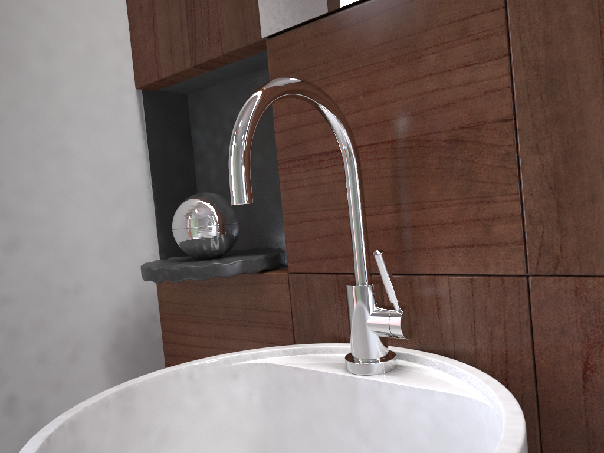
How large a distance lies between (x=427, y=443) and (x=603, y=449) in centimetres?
16

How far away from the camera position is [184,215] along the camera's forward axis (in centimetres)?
76

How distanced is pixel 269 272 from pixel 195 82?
38 centimetres

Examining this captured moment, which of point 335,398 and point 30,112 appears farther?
point 30,112

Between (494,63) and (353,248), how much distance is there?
0.77 ft

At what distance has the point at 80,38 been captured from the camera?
836 mm

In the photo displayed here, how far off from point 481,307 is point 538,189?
134 millimetres

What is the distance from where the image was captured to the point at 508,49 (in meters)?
0.51

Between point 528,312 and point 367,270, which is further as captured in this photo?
point 367,270

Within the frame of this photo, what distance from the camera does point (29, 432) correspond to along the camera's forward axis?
0.75 meters

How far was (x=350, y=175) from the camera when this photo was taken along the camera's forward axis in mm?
568

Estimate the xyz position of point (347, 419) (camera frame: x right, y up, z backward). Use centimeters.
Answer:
(5, -21, -57)

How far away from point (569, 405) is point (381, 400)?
18 cm

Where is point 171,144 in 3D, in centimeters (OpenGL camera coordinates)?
(-24, 15, -96)

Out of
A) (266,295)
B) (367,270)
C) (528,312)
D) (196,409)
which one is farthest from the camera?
(266,295)

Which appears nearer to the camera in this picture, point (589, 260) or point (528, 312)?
point (589, 260)

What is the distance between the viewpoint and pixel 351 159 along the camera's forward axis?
56 cm

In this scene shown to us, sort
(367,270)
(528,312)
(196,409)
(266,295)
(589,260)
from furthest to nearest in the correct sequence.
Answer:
(266,295), (196,409), (367,270), (528,312), (589,260)

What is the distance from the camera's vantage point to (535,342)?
51 centimetres

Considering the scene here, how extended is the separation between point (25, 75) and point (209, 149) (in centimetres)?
32

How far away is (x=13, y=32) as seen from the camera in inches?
29.8

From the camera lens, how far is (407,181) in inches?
23.1

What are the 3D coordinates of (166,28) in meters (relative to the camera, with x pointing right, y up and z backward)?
(-0.22, 0.32, -0.84)
